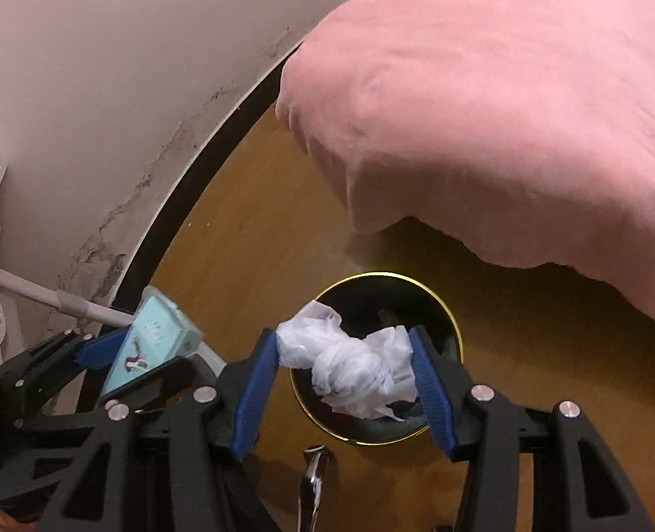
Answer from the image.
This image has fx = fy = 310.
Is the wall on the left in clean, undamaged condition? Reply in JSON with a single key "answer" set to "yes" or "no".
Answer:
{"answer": "no"}
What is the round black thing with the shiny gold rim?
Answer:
It looks like a small open trash bin.
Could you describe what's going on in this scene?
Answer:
A black gripper with blue pads is holding a crumpled white plastic bag over a dark, gold-rimmed bin on a brown wood-look floor. A soft pink cover, perhaps on a bed, hangs at the upper right, and a wall with peeling, stained paint is on the left. A light blue box sits near the lower left, partly behind the gripper.
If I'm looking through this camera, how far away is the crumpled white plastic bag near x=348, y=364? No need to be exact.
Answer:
Roughly 11 centimetres.
